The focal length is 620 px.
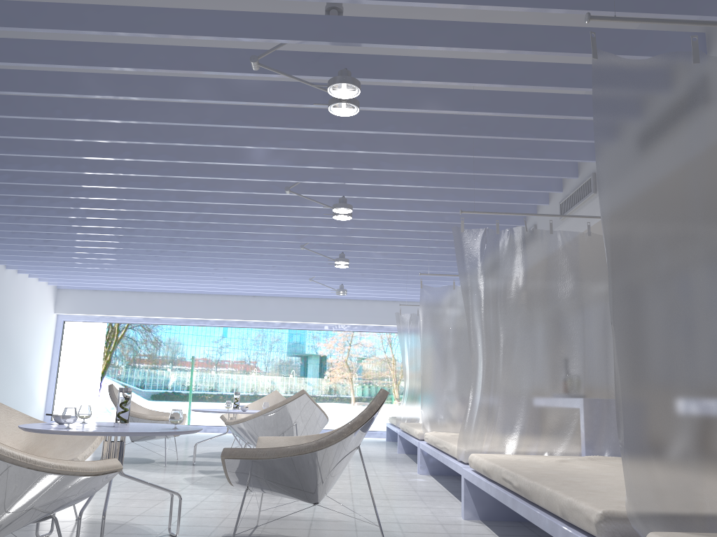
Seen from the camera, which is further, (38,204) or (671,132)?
(38,204)

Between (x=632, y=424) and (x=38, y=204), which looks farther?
(x=38, y=204)

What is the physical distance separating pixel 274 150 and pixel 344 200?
73 centimetres

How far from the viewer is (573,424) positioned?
12.9 ft

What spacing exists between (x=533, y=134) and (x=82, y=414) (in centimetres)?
323

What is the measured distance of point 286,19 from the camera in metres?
3.14

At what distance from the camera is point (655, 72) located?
2.01 m

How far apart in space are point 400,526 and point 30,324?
891cm

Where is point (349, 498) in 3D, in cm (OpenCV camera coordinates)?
(-6, 164, 443)

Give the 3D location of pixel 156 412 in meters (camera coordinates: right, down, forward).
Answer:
(-2.17, 1.55, 6.68)

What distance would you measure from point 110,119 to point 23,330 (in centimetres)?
739

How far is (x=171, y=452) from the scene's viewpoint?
7.24 meters

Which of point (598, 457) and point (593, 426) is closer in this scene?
point (598, 457)

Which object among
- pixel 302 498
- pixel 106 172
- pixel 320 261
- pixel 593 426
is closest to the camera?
pixel 302 498

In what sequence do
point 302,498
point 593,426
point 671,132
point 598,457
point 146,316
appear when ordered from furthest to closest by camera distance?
point 146,316, point 593,426, point 598,457, point 302,498, point 671,132

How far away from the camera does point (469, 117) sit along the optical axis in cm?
419

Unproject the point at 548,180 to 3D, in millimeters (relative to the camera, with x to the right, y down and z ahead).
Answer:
(1602, -746, 5233)

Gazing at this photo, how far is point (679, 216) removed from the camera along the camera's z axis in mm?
1933

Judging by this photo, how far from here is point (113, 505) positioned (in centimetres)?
387

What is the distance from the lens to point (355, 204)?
5871 millimetres

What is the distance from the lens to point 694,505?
1718mm

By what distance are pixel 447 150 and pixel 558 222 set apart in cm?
139

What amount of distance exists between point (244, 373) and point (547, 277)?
9.60 m
